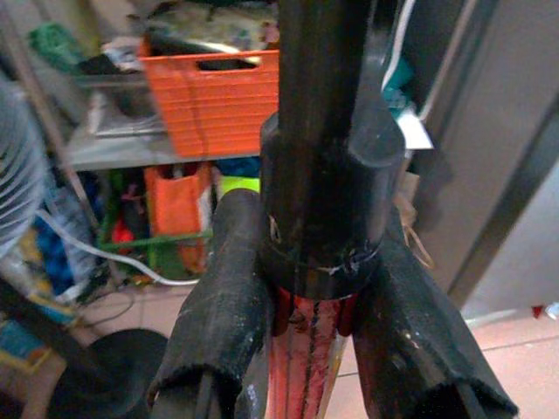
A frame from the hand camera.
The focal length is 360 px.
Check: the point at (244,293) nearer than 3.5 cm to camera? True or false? false
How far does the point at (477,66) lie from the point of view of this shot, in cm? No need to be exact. 72 cm
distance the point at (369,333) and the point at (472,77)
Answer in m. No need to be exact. 0.82 m
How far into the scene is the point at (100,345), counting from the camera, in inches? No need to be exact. 36 in
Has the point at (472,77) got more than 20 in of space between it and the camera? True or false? true
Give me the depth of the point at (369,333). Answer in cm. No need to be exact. 7 cm
